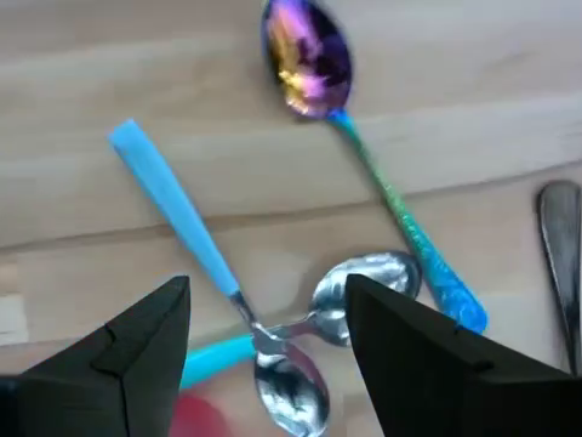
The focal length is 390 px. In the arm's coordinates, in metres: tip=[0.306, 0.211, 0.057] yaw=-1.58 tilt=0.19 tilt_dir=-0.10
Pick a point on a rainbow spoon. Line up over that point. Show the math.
Rainbow spoon: at (309, 55)
Where the gripper would land: (253, 237)
Error right in the image ≈ 0.021 m
Error up in the image ≈ 0.077 m
Image right, in the arm's axes = (cos(yaw), sin(yaw)) = (cos(-1.58), sin(-1.58)) = (-0.009, -1.000)
Image up, in the arm's axes = (-sin(yaw), cos(yaw)) = (1.000, -0.009)
Move = error right * image right + error up * image up = 0.021 * (-0.009, -1.000) + 0.077 * (1.000, -0.009) = (0.077, -0.022) m
Goal = tip + move = (0.306, 0.211) + (0.077, -0.022) = (0.383, 0.189) m
Length of the move = sqrt(0.077^2 + (-0.022)^2) = 0.080 m
Lined up to begin with (within 0.02 m)? 0.080 >= 0.02, so no
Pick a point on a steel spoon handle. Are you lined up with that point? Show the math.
Steel spoon handle: at (560, 262)
Where the gripper would land: (253, 237)
Error right in the image ≈ 0.144 m
Error up in the image ≈ -0.012 m
Image right, in the arm's axes = (cos(yaw), sin(yaw)) = (cos(-1.58), sin(-1.58)) = (-0.009, -1.000)
Image up, in the arm's axes = (-sin(yaw), cos(yaw)) = (1.000, -0.009)
Move = error right * image right + error up * image up = 0.144 * (-0.009, -1.000) + (-0.012) * (1.000, -0.009) = (-0.013, -0.144) m
Goal = tip + move = (0.306, 0.211) + (-0.013, -0.144) = (0.293, 0.067) m
Length of the move = sqrt((-0.013)^2 + (-0.144)^2) = 0.145 m
Lined up (within 0.02 m)? 0.145 >= 0.02, so no
